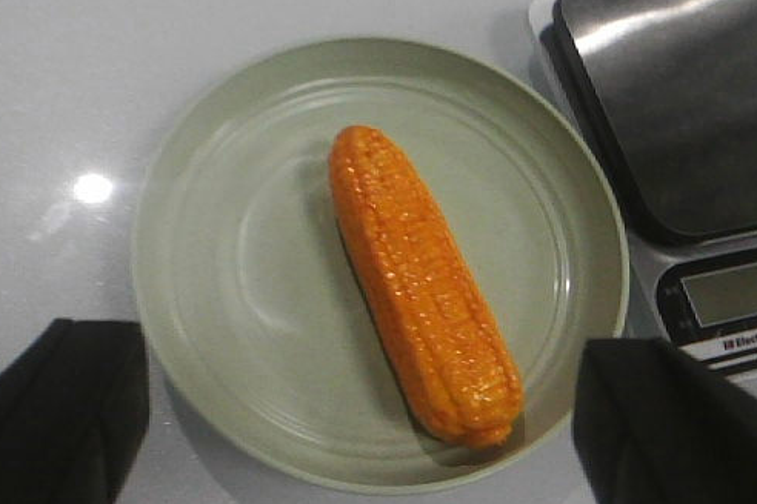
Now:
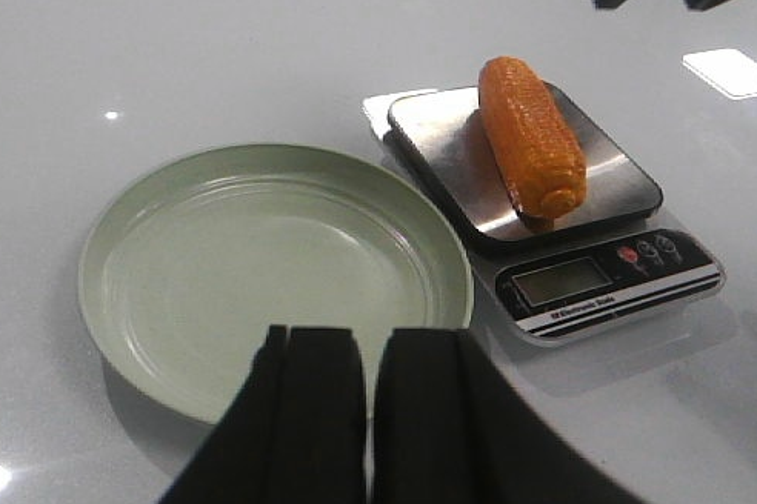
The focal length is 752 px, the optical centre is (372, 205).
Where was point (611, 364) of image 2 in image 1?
out of view
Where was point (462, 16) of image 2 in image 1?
out of view
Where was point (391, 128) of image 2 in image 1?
[555, 23]
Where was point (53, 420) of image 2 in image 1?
hidden
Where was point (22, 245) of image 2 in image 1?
[78, 142]
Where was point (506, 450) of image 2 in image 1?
on the gripper
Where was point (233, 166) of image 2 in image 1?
[340, 62]
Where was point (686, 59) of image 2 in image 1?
out of view
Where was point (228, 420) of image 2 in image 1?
on the gripper
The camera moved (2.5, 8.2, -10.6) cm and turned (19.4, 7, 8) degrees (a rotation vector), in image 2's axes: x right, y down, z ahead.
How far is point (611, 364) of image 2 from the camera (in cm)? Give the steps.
Same point in image 1: out of view, so can't triangulate
Depth by eye ≈ 40.8 cm
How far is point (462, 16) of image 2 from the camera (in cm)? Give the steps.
Same point in image 1: out of view, so can't triangulate
Depth by eye ≈ 68.5 cm
